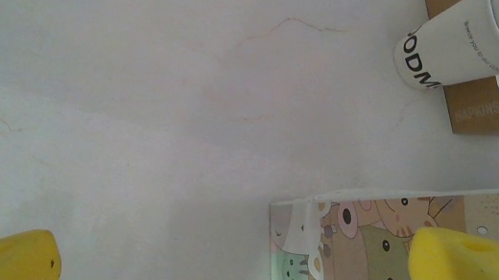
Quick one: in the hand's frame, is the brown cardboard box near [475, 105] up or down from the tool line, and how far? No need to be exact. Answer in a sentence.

Go 10 cm down.

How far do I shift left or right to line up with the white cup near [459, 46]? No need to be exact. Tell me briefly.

Just about 20 cm right.

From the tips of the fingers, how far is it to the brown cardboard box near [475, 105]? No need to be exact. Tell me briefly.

Around 40 cm, I'd say.

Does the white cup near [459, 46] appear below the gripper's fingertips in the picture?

No.

